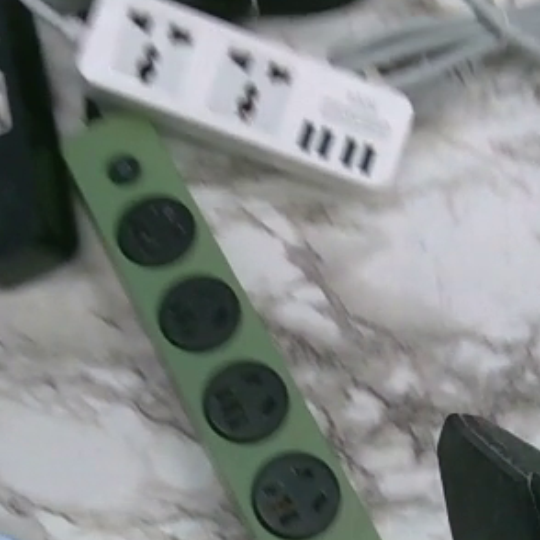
**With the black power strip near 0,160 as reference, answer right or left: where is the long olive-green power strip near 298,507 in the image?**
Right.

**Moving the white power strip near 228,87 toward the black power strip near 0,160: is that a move to the left or to the right in this view?**
Left.

**To get the black power strip near 0,160 to the long olive-green power strip near 298,507, which way does it have to go in the frame: down or up?**
Down.

**Which direction on screen, down or up, brings the long olive-green power strip near 298,507 to the white power strip near 228,87?**
Up.

**Looking at the gripper camera image, is the white power strip near 228,87 wider than 3 centimetres? Reply YES or NO.**
YES.

